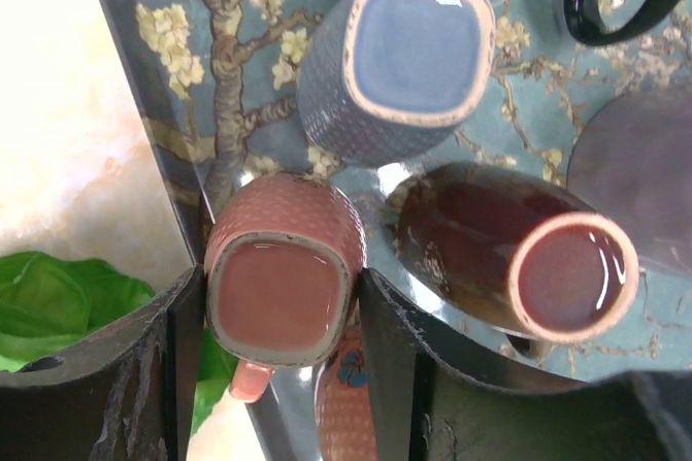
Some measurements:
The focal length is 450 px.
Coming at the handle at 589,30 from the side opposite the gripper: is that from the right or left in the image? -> Right.
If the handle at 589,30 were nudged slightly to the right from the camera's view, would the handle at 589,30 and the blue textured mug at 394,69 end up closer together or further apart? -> Further apart.
